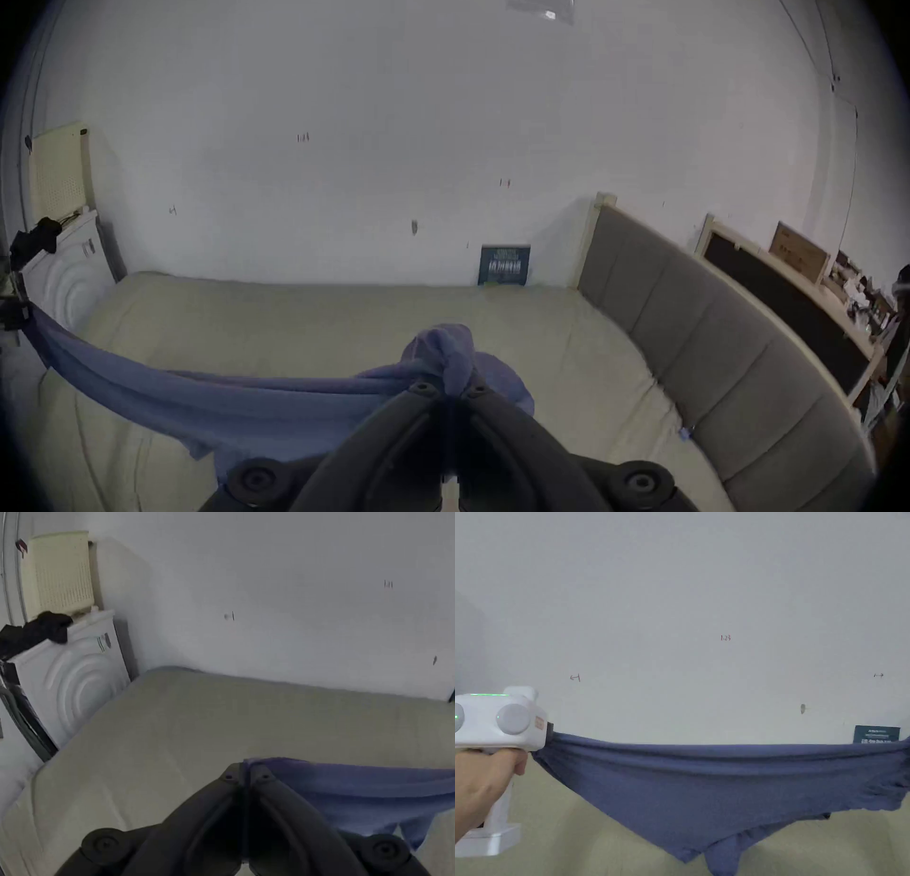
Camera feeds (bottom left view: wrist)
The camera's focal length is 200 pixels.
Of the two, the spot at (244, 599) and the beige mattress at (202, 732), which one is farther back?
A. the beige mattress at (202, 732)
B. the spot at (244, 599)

B

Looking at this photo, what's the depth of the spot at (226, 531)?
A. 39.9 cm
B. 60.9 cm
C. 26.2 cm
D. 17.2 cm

B

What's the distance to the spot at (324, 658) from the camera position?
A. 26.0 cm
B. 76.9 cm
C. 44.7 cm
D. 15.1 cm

B

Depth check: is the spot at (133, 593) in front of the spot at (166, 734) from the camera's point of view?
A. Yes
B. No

B

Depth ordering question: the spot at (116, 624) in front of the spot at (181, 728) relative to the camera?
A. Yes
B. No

B

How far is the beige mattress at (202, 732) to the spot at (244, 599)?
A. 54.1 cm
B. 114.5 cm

A

